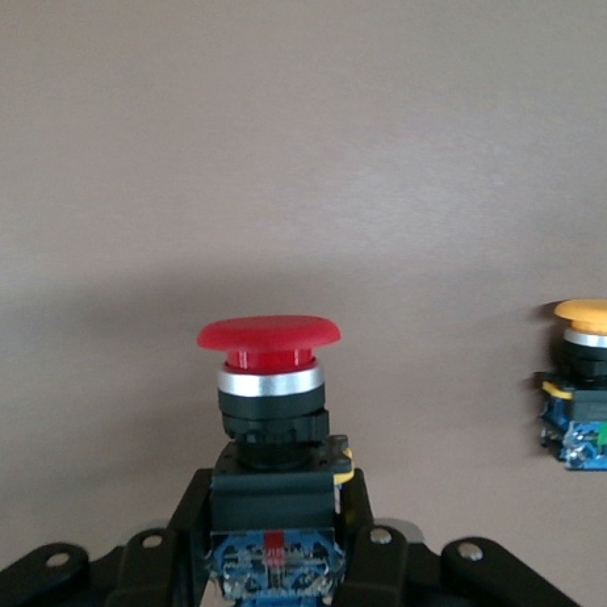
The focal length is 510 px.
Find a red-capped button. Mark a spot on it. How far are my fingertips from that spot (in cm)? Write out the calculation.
Where the fingertips would meet: at (278, 495), depth ≈ 16.4 cm
Red-capped button: at (266, 344), depth ≈ 13.3 cm
Forward = object depth - fingertip depth = 13.3 - 16.4 = -3.1 cm
Right of the fingertips ≈ -0.1 cm
Down from the fingertips ≈ -5.1 cm
Straight-line distance = sqrt(forward^2 + right^2 + down^2) = sqrt((-3.1)^2 + (-0.1)^2 + (-5.1)^2) = 6.0 cm
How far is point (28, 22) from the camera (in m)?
0.23
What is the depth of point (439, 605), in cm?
10.4
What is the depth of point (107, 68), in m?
0.23
